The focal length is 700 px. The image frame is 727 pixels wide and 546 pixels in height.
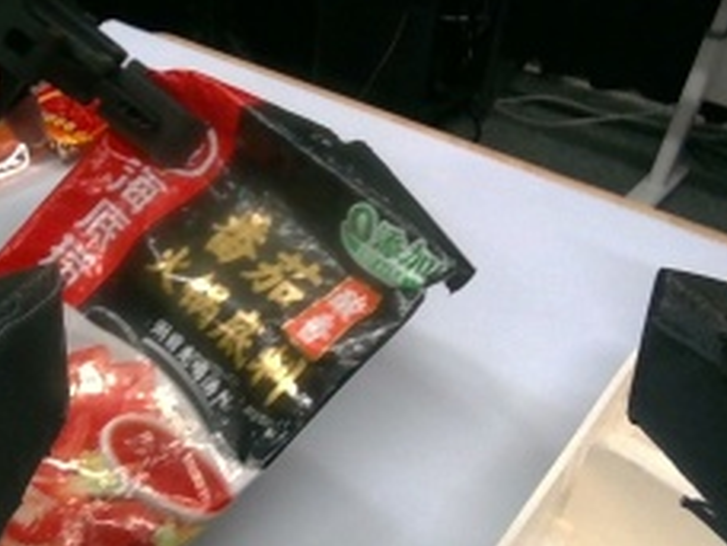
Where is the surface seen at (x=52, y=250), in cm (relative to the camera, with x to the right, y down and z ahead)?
(-12.5, -0.9, 26.6)

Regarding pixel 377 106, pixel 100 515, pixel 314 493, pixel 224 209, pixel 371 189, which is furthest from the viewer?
pixel 377 106

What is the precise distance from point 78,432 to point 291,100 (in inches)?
16.22

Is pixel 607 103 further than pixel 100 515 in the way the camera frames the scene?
Yes

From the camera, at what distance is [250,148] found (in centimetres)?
25.7

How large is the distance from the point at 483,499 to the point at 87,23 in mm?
246

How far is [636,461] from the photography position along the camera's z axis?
0.23 m

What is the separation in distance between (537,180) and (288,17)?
125.1cm

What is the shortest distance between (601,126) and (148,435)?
204.3 centimetres

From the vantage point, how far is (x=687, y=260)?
444 mm

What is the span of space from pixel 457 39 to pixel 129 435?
5.844 ft

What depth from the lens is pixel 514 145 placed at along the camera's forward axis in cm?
193.5

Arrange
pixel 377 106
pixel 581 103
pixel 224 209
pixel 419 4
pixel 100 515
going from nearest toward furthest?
1. pixel 100 515
2. pixel 224 209
3. pixel 419 4
4. pixel 377 106
5. pixel 581 103

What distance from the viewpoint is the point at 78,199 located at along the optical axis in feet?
0.89

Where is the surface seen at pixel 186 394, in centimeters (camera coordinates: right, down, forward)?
(-6.0, 4.1, 23.0)

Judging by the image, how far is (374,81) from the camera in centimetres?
170.8

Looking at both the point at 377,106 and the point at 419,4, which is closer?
the point at 419,4

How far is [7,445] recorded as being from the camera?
0.07 meters

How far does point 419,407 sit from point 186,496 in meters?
0.14

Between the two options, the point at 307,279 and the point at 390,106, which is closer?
the point at 307,279

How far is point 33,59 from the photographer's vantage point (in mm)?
225

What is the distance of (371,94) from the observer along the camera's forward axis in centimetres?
173.5

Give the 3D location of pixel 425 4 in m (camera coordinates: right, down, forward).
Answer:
(0.137, -0.612, 1.606)
